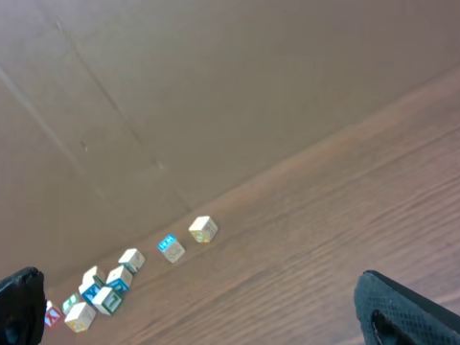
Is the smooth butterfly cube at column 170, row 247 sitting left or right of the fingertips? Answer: Left
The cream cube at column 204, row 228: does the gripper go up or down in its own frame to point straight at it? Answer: Down
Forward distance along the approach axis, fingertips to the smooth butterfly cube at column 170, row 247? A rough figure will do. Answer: Approximately 34 centimetres
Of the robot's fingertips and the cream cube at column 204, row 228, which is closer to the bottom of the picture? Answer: The robot's fingertips
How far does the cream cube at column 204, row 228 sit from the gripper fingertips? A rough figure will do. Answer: Approximately 41 centimetres
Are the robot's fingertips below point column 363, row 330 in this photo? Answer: No
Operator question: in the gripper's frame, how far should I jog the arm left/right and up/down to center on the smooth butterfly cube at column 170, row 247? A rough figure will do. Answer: Left 6 centimetres / down 25 centimetres
